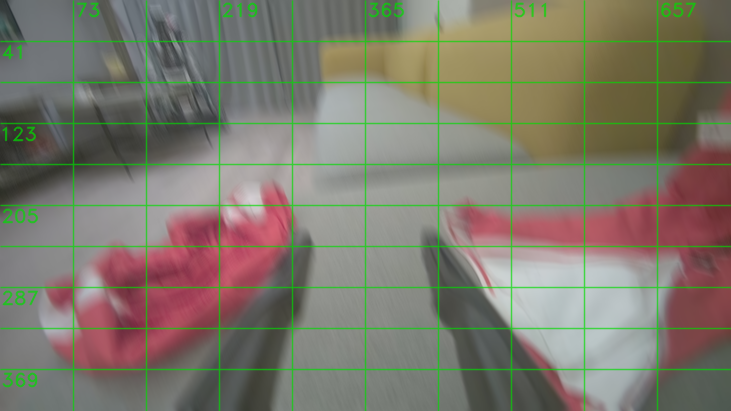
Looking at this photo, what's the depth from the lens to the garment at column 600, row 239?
roughly 11.0 inches
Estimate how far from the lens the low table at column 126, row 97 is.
roughly 62.8 inches
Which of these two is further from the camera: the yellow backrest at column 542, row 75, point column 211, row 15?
point column 211, row 15
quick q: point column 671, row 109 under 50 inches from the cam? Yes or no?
yes
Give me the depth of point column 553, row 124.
roughly 25.4 inches
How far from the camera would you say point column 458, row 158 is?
roughly 26.0 inches
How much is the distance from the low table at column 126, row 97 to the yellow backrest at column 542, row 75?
roughly 81.4 inches
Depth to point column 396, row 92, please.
roughly 61.2 inches
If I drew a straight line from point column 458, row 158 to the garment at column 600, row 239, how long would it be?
roughly 15.9 inches
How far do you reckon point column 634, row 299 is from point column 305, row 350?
roughly 10.0 inches
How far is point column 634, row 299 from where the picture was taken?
roughly 7.9 inches
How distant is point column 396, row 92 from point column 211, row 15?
roughly 104.7 inches
